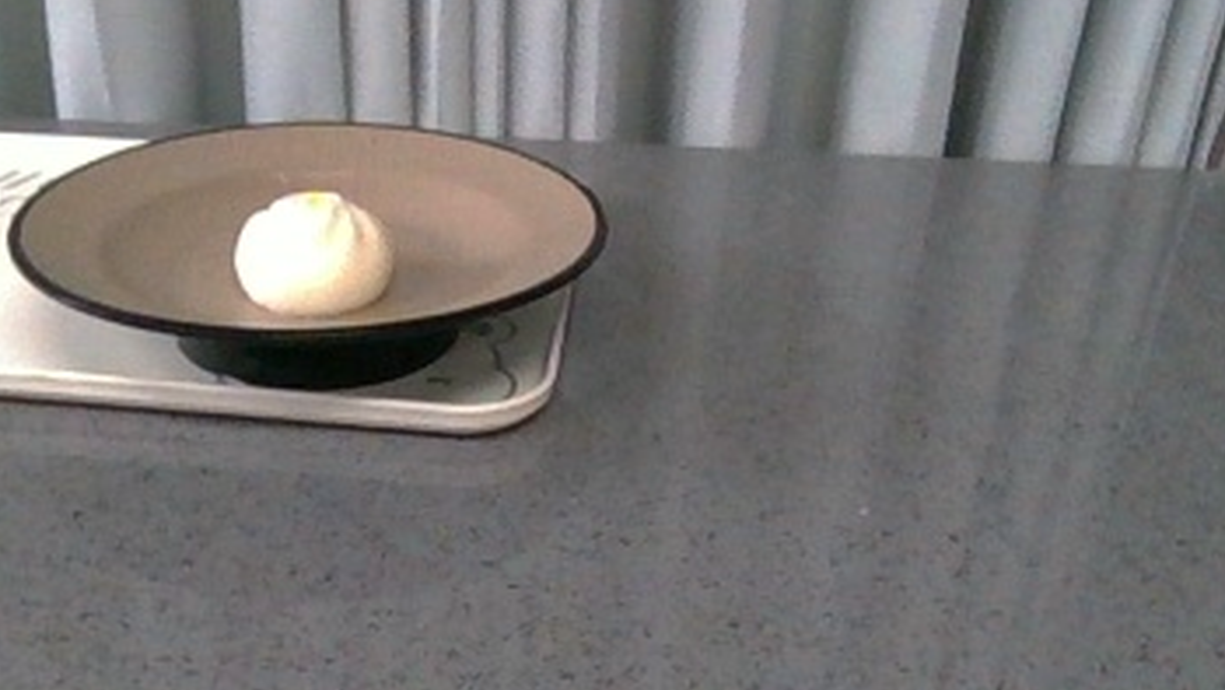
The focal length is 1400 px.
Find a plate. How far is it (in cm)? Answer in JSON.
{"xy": [491, 225], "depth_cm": 56.7}
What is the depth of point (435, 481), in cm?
46.2
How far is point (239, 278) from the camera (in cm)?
51.5
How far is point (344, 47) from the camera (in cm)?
77.4
